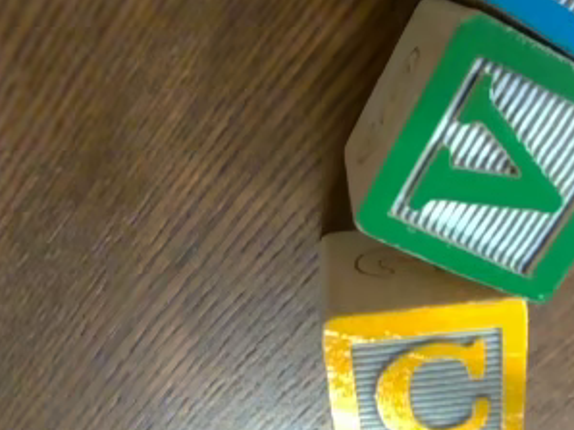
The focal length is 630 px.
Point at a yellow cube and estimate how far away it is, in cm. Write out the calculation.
Pixel: (426, 330)
Endpoints: (324, 352), (526, 348)
Apparent size = sqrt((526 - 324)^2 + (352 - 348)^2) = 202 px
True size: about 3.0 cm
Distance from the camera = focal length * true size / apparent size = 630 * 3.0 / 202 = 9.4 cm
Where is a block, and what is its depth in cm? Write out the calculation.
Pixel: (499, 151)
Endpoints: (437, 263), (550, 52)
Apparent size = sqrt((550 - 437)^2 + (263 - 52)^2) = 239 px
True size: about 2.9 cm
Distance from the camera = focal length * true size / apparent size = 630 * 2.9 / 239 = 7.6 cm
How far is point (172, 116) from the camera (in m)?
0.11
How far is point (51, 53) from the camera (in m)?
0.10
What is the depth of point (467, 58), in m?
0.07
